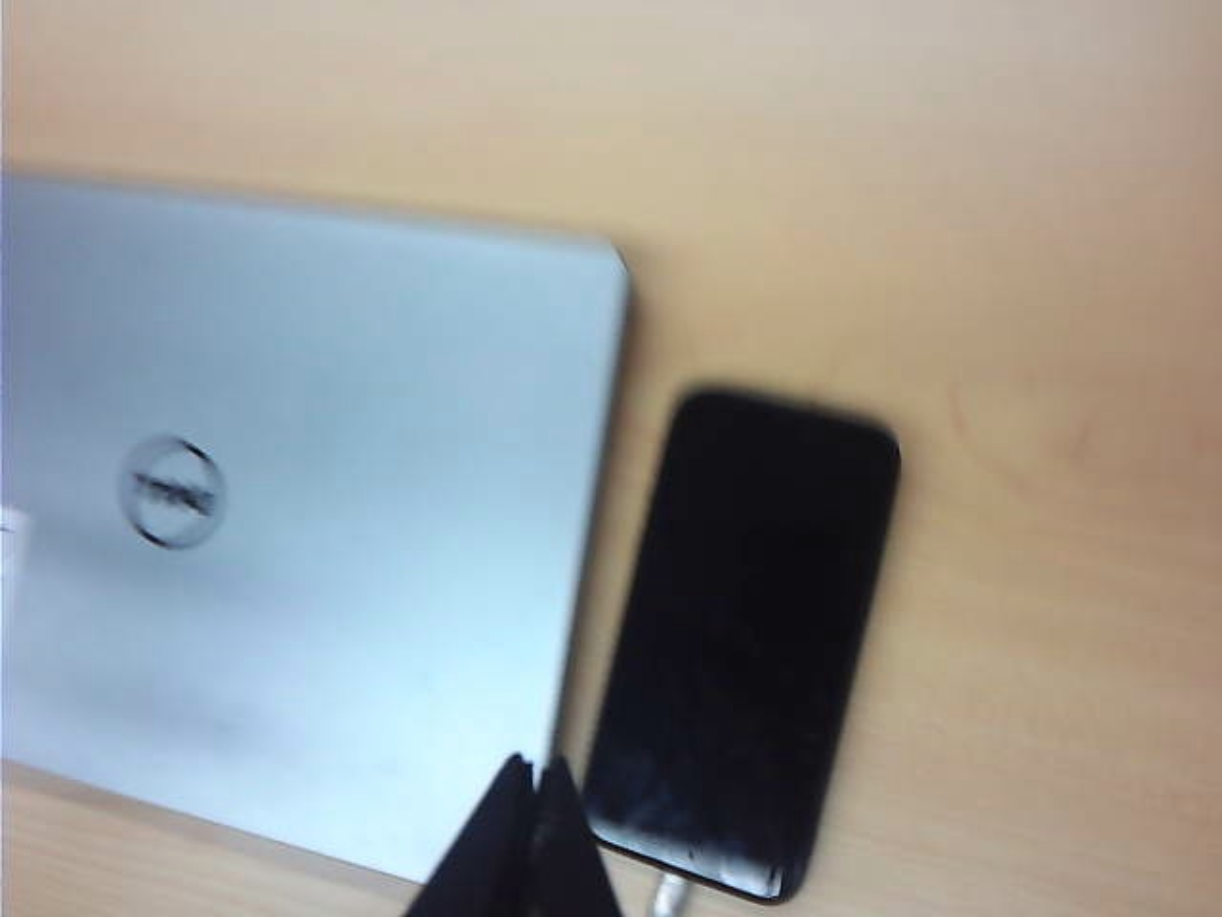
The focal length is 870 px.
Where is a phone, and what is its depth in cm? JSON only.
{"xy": [760, 549], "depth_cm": 29.5}
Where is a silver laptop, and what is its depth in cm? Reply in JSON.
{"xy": [302, 434], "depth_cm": 32.2}
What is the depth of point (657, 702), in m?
0.299
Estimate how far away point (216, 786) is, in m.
0.319
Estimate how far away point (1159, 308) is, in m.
0.285
